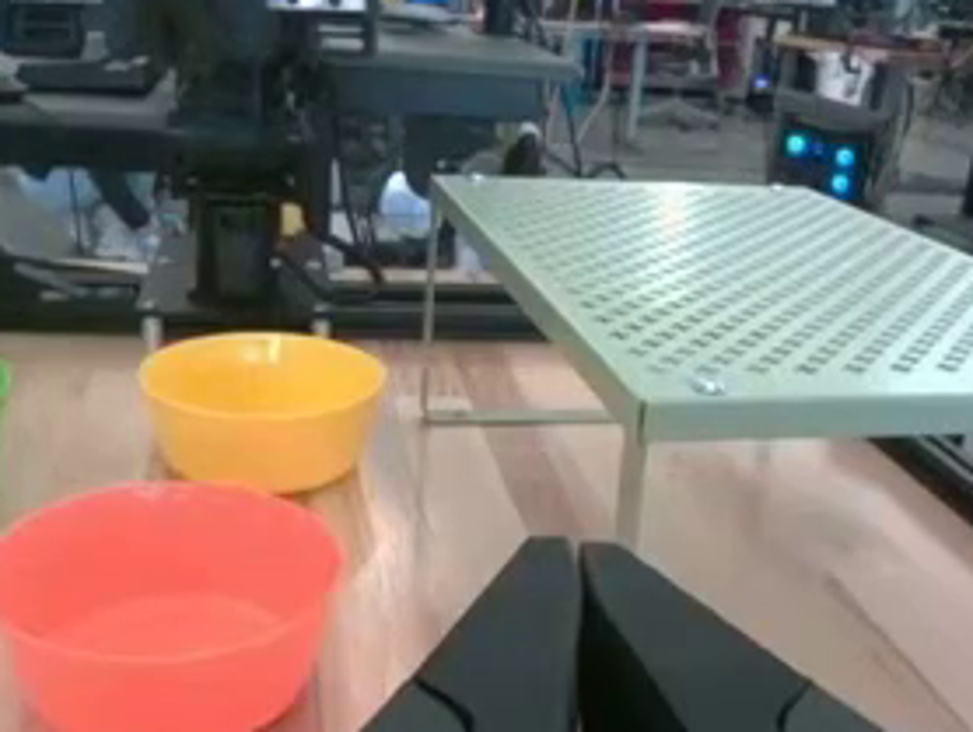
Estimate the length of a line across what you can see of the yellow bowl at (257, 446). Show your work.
True size ~ 10.1 cm
Edges: (152, 413), (372, 413)
Size in pixels = 372 - 152 = 220 px
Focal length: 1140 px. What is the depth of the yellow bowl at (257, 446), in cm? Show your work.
Depth = focal length * true size / size in pixels = 1140 * 10.1 / 220 = 52.3 cm
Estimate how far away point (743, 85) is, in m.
4.35
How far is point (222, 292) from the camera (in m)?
0.75
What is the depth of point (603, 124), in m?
4.24
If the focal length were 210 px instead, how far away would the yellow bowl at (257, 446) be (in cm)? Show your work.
Depth = focal length * true size / size in pixels = 210 * 10.1 / 220 = 9.6 cm
